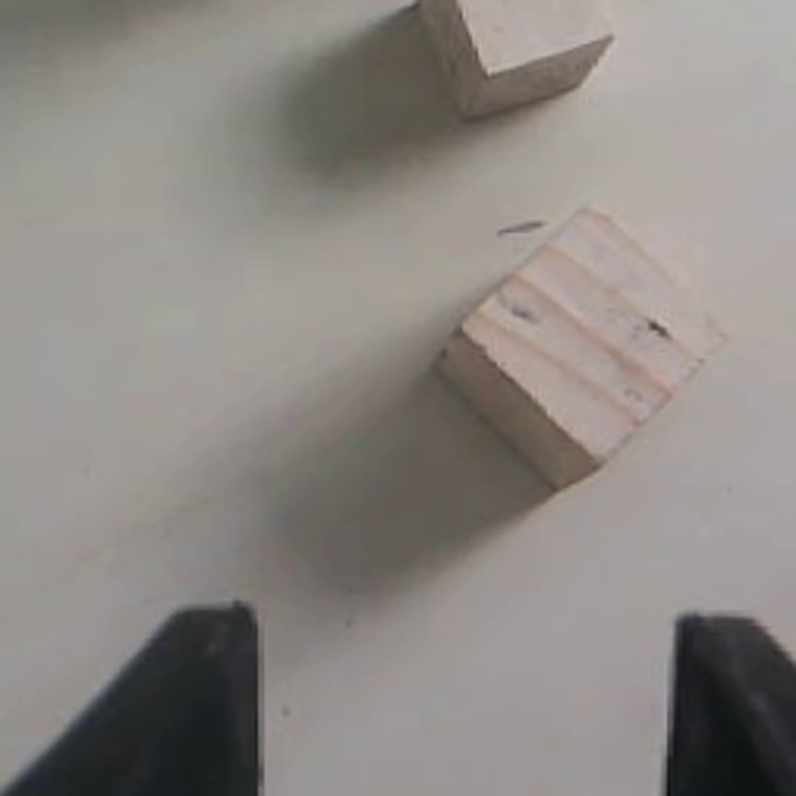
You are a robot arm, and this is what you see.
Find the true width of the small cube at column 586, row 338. 6.1cm.
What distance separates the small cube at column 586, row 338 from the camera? 38.2cm.
